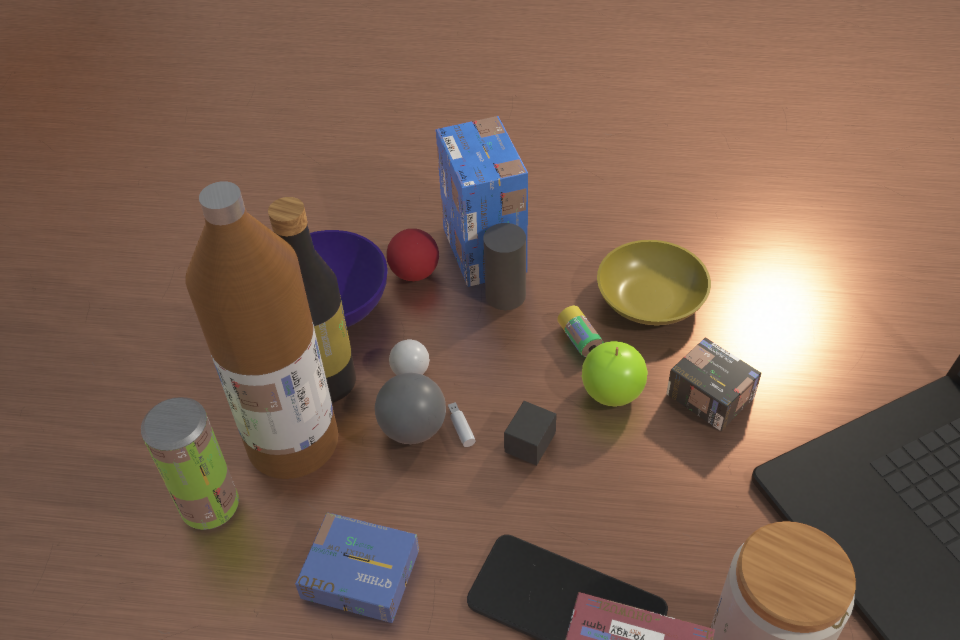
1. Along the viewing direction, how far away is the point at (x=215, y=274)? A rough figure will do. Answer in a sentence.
The depth is 76 cm.
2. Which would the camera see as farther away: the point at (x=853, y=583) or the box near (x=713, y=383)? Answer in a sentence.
My answer is the box near (x=713, y=383).
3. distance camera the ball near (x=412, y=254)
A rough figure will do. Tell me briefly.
Maybe 106 cm.
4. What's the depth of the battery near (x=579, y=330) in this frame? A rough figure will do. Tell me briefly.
101 cm or so.
